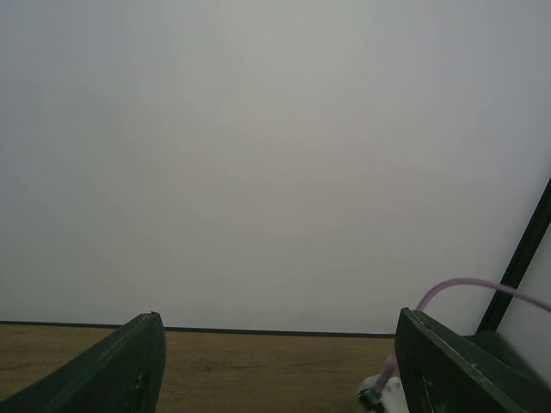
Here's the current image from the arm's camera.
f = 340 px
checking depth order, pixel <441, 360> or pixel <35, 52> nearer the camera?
pixel <441, 360>
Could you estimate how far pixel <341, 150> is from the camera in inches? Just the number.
25.3
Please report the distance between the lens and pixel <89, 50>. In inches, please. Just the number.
19.2
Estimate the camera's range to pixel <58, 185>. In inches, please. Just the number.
21.2
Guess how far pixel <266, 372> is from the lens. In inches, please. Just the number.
23.5
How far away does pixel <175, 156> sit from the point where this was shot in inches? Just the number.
22.4
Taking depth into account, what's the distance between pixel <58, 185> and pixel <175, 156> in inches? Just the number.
7.4
